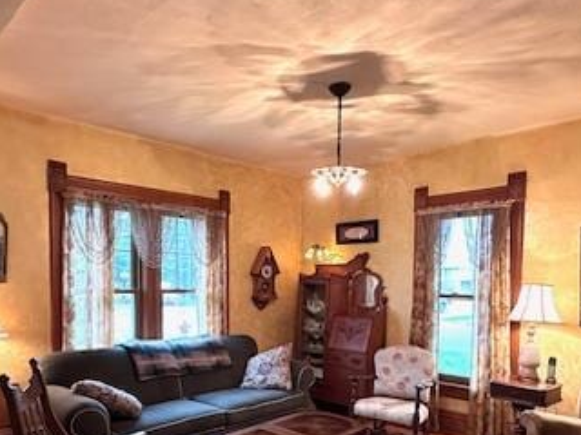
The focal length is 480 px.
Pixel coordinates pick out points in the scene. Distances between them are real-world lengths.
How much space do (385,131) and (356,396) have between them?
2.44 m

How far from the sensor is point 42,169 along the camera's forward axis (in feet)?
12.5

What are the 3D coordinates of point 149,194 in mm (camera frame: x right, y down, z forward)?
(-1320, -178, 4440)

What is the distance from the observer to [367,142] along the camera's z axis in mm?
4670

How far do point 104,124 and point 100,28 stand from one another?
166 centimetres

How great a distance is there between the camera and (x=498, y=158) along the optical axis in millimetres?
4513

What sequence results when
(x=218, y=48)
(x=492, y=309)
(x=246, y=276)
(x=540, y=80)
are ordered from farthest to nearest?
1. (x=246, y=276)
2. (x=492, y=309)
3. (x=540, y=80)
4. (x=218, y=48)

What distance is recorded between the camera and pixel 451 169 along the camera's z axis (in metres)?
4.80

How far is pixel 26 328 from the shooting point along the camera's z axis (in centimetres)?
355

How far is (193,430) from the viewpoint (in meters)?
3.27

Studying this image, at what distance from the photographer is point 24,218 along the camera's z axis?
3653 mm

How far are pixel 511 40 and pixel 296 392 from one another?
9.82ft

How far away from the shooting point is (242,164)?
5352 mm

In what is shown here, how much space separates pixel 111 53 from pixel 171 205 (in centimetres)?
192

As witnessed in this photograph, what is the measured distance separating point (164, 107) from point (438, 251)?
9.29 ft

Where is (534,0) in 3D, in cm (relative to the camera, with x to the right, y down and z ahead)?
(109, -94, 245)

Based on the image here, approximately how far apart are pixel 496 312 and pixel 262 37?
10.0ft

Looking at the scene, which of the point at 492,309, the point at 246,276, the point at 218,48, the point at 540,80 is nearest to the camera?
the point at 218,48

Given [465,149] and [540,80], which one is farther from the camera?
[465,149]

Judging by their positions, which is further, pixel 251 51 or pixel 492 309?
pixel 492 309

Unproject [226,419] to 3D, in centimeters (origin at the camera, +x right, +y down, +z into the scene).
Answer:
(-51, 159, 348)

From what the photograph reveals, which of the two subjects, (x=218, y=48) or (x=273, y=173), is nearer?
(x=218, y=48)

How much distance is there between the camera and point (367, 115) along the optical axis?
3.95 m
